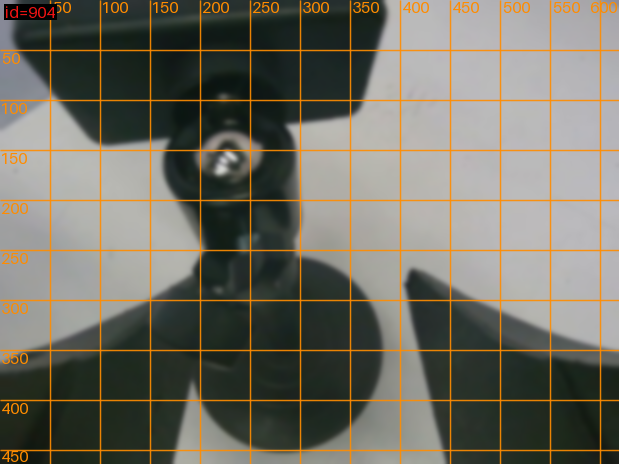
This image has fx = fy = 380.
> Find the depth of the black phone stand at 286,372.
20.6 centimetres, roughly.
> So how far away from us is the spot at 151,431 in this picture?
9.9 centimetres.
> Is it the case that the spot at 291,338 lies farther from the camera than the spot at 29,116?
No
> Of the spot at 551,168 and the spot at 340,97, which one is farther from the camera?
Farther: the spot at 551,168
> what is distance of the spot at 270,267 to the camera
8.0 centimetres or so.
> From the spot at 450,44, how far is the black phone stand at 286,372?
It comes to 32.9 centimetres.
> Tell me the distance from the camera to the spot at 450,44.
35.3 centimetres or so.
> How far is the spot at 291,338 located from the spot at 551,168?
23.7 centimetres
